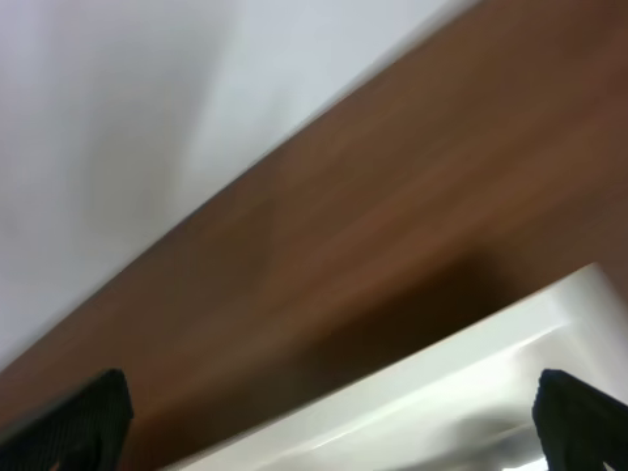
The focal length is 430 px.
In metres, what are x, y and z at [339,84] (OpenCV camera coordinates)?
(0.019, -0.109, 0.306)

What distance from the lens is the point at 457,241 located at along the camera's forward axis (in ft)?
0.931

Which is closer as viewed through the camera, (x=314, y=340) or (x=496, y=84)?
(x=496, y=84)

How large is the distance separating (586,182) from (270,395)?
0.267 meters

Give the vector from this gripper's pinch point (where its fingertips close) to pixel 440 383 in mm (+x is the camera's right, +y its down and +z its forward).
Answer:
(68, 49, 142)

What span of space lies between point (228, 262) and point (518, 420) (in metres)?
0.240

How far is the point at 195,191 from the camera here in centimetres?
35.0

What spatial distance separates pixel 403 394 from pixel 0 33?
10.20 inches

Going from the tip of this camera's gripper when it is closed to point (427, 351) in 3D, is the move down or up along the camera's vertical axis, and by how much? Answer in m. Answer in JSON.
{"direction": "down", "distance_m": 0.031}

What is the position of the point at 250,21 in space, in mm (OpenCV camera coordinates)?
(-33, -112, 222)

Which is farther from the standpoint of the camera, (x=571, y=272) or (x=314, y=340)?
(x=314, y=340)

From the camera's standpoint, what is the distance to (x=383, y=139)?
310 mm

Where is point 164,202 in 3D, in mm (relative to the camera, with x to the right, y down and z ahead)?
(-120, -27, 344)

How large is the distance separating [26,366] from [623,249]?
0.540 meters

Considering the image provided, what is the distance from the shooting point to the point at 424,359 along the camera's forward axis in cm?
23.9

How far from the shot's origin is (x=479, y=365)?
0.228 meters

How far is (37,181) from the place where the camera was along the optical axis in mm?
260

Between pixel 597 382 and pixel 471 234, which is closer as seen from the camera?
pixel 597 382

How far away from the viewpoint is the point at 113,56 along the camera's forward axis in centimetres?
20.6

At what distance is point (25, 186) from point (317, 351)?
0.721 ft

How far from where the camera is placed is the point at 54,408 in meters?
0.073

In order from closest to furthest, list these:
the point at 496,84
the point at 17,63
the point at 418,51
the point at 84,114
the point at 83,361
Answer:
the point at 17,63
the point at 84,114
the point at 496,84
the point at 418,51
the point at 83,361

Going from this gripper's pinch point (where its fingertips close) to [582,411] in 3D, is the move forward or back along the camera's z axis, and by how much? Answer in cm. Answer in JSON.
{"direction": "back", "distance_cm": 1.9}

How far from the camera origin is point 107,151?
264 millimetres

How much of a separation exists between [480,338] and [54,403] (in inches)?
8.12

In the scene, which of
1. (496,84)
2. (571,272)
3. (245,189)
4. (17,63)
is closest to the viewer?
(17,63)

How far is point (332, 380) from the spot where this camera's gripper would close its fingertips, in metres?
0.228
